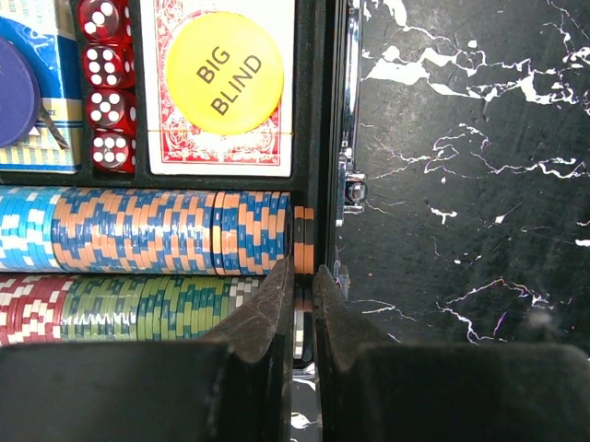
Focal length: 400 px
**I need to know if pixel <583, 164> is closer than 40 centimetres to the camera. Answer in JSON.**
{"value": true}

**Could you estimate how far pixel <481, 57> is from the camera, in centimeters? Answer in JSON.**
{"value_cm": 20.5}

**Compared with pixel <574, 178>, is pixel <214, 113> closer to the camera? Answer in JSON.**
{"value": true}

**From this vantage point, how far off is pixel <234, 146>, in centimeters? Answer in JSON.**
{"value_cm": 18.3}

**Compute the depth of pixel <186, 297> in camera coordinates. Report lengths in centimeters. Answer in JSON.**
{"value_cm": 18.6}

